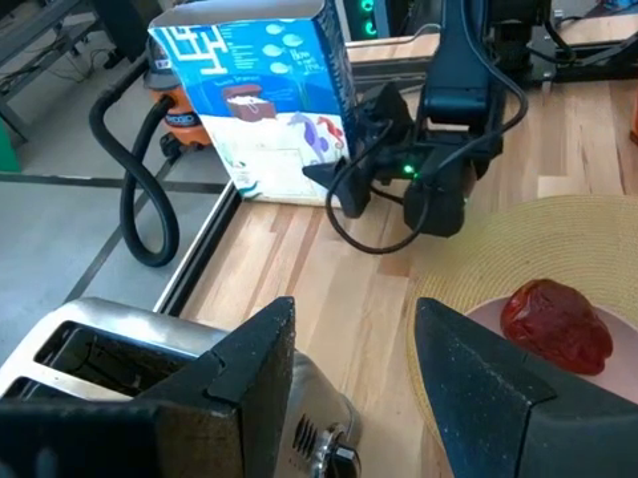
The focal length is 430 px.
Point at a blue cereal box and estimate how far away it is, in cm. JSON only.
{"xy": [255, 51], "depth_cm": 45.6}
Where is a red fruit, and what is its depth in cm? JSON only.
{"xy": [550, 323], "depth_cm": 35.1}
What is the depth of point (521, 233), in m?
0.504
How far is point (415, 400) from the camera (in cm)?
41.7
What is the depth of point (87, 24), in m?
3.580
